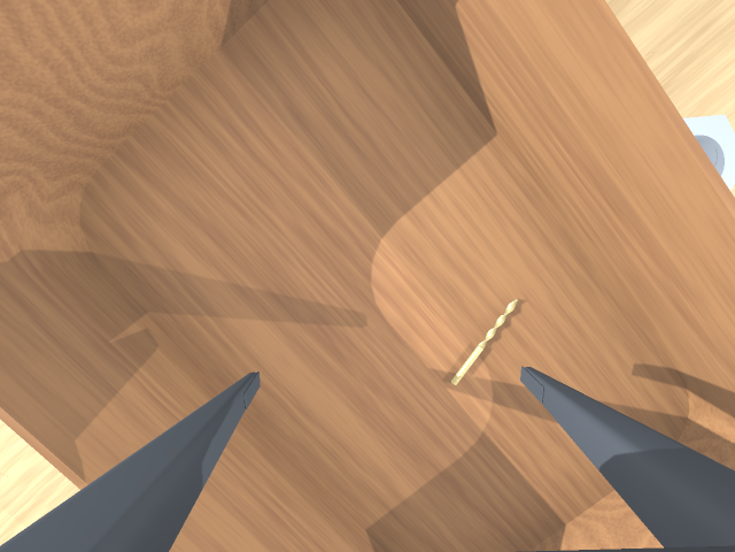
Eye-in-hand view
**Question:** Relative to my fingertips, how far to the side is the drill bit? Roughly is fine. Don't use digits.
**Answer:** Right two inches

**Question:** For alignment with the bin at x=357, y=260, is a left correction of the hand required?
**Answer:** Yes

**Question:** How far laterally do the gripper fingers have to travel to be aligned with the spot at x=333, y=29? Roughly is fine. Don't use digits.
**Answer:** Left one inch

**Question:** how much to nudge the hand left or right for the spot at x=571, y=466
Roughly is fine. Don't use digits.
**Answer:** Right four inches

